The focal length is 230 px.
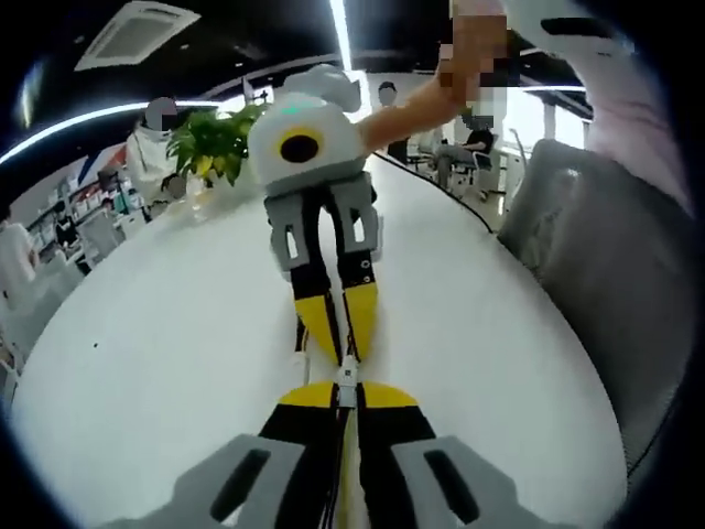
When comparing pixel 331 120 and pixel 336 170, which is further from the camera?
pixel 336 170

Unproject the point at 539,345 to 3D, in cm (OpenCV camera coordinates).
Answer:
(16.0, 6.1, 14.1)

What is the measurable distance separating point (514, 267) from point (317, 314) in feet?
0.790

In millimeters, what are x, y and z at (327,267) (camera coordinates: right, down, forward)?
(-27, -7, 278)

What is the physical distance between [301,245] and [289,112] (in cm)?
8.9

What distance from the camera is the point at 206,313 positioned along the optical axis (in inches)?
8.91

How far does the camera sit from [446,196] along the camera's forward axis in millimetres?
469

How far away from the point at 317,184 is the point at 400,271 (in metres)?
0.135

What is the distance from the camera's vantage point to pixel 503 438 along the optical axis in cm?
9.3

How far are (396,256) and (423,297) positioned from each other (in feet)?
0.262

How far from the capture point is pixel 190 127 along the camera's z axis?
1.454 feet

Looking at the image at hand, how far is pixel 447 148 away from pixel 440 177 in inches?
18.05

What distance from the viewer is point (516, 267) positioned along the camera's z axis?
0.762 feet

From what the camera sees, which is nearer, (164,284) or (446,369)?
(446,369)

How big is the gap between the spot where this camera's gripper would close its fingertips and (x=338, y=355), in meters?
0.026

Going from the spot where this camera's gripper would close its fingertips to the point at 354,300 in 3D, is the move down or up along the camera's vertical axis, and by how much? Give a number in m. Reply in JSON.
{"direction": "up", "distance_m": 0.033}

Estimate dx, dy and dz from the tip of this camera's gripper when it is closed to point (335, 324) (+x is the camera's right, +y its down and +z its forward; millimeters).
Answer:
(-8, -15, 35)

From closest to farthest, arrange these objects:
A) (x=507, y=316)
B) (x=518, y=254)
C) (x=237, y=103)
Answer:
(x=507, y=316) < (x=518, y=254) < (x=237, y=103)

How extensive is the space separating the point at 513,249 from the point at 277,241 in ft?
1.013

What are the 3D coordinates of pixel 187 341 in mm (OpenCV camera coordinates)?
(-170, 71, 192)

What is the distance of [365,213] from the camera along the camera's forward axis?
0.532ft

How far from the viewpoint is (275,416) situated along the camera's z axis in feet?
0.226

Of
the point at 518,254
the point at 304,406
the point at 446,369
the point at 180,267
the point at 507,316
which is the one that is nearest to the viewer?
the point at 304,406

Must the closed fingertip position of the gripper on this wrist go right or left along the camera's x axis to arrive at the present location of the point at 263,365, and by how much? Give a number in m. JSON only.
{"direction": "left", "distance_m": 0.067}

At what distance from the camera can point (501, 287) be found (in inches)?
8.21

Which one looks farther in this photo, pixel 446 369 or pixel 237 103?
pixel 237 103

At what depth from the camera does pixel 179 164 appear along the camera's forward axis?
0.506 metres
